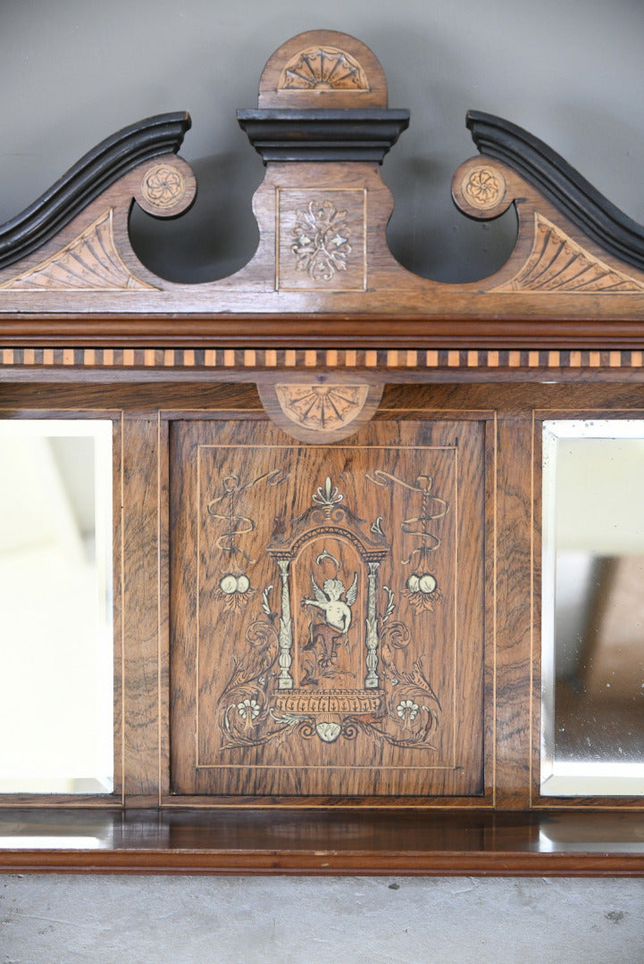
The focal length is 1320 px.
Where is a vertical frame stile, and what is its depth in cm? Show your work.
Position in the image: (514, 615)
Endpoints: (512, 809), (514, 419)
Apparent span = sqrt((514 - 512)^2 + (809 - 419)^2) = 390 px
Physical span ≈ 32.7 cm
Depth = focal length * physical span / apparent span = 1320 * 32.7 / 390 = 110.7 cm
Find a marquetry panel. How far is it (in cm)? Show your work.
Position in the image: (327, 611)
Endpoints: (324, 793), (327, 446)
Apparent span = sqrt((327 - 324)^2 + (793 - 446)^2) = 347 px
Physical span ≈ 29.2 cm
Depth = focal length * physical span / apparent span = 1320 * 29.2 / 347 = 111.1 cm
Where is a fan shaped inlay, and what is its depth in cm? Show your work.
Position in the image: (323, 71)
Endpoints: (281, 71), (363, 71)
Apparent span = 363 - 281 = 82 px
Physical span ≈ 6.1 cm
Depth = focal length * physical span / apparent span = 1320 * 6.1 / 82 = 98.2 cm
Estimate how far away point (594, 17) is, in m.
1.113
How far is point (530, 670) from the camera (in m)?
1.106
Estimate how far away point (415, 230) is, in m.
1.112
